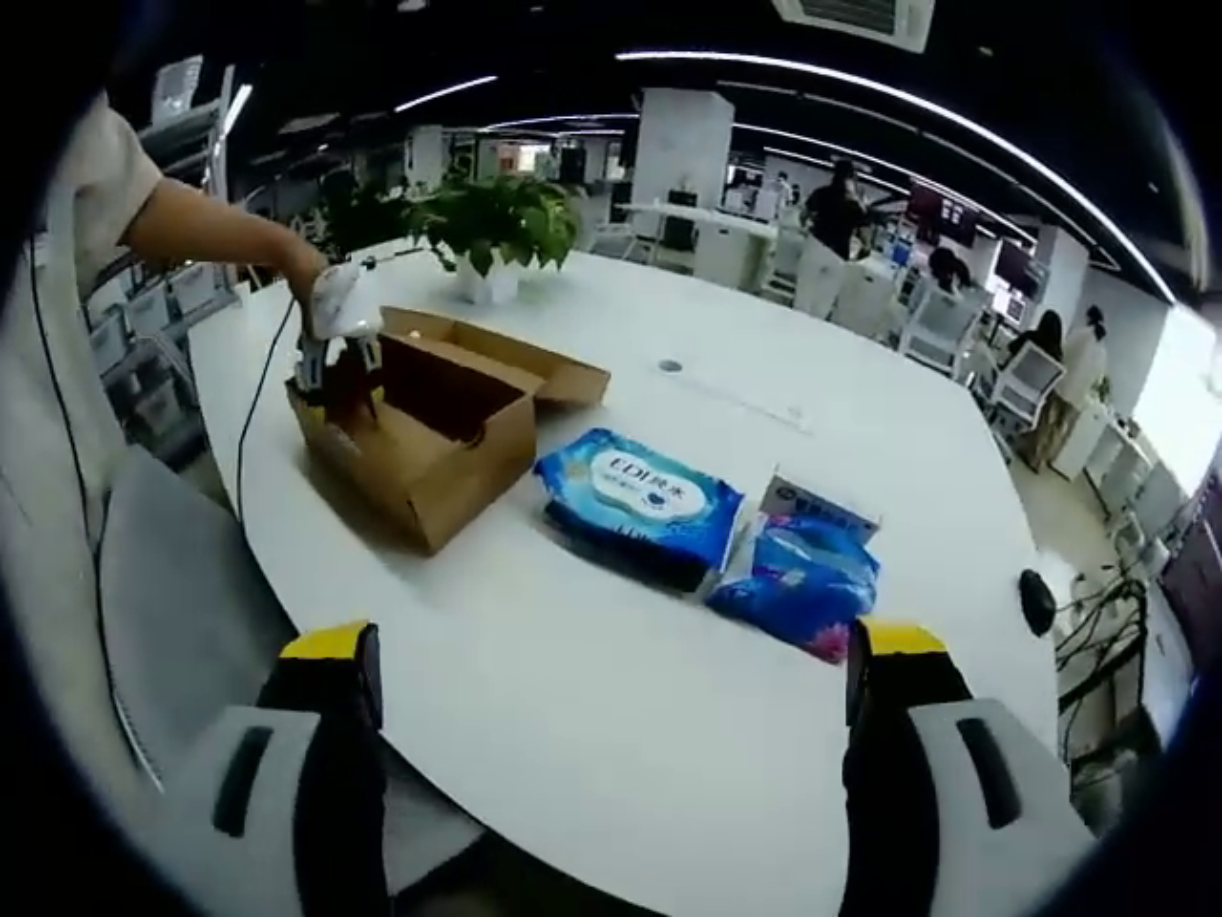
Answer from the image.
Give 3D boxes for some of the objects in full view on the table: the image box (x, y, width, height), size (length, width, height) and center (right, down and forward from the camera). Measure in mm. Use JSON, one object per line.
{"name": "blue wet wipes pack", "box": [706, 516, 174, 147], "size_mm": [126, 87, 64], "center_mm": [155, 102, 293]}
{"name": "blue tissue pack", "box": [535, 428, 208, 164], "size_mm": [175, 109, 46], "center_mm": [27, 44, 360]}

